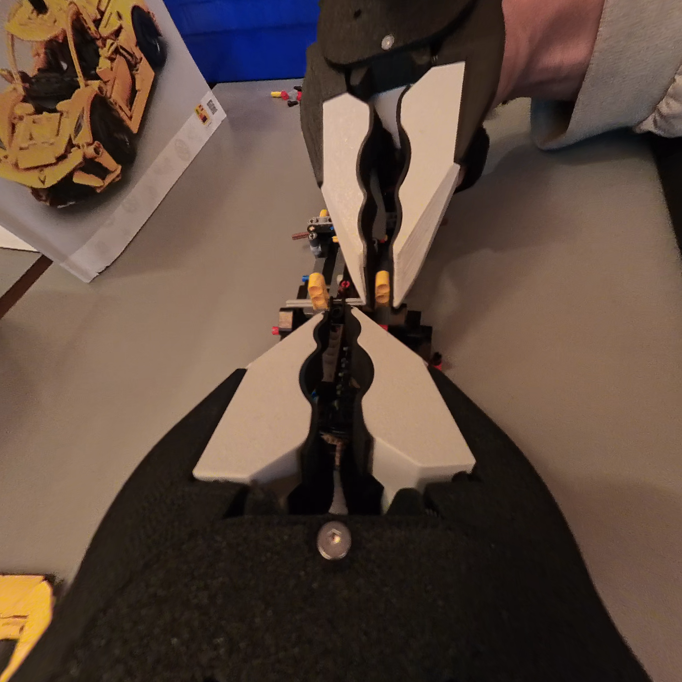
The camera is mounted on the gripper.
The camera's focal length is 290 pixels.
[request] Compute the depth of the blue bin at (239,37) in camera coordinates. Use m.
[reply] 0.356 meters
[request] Looking at this photo, would you say the yellow car at (92,129) is nearer to the camera than the grey axle at (299,302)?
[reply] no
[request] Need the closer of the point at (483,279) and the point at (669,446) to the camera.
[reply] the point at (669,446)
[request] Find the distance between the point at (261,47) and the camera. Use m.
[reply] 0.361 meters
